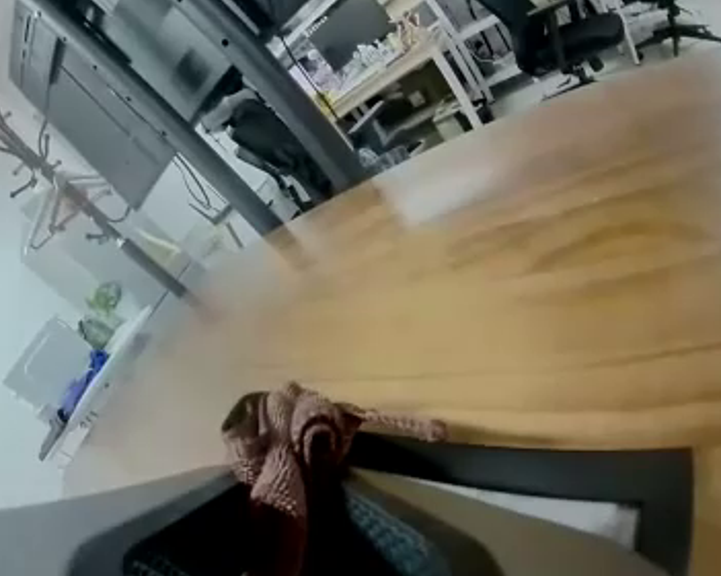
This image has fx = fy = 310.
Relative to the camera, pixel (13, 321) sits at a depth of 42.7 in.
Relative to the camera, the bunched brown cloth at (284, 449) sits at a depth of 3.5 in.
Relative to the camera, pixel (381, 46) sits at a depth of 77.3 in.
